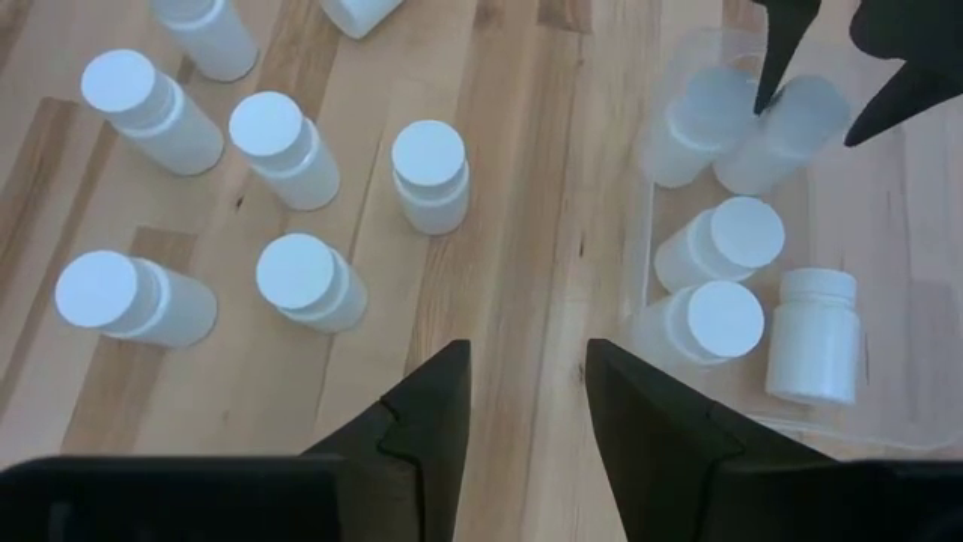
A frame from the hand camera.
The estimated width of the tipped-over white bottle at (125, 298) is 3.8 cm.
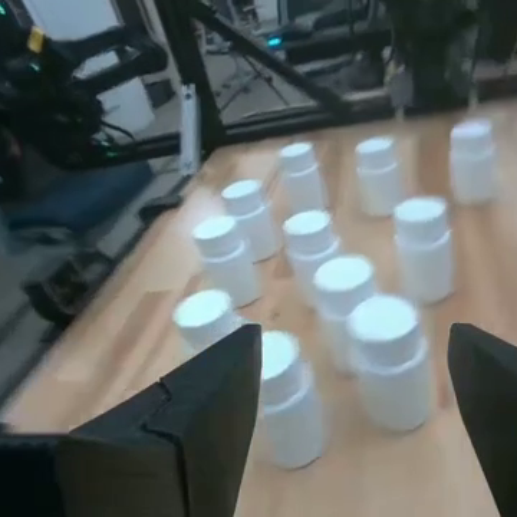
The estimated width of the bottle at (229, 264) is 3.7 cm.
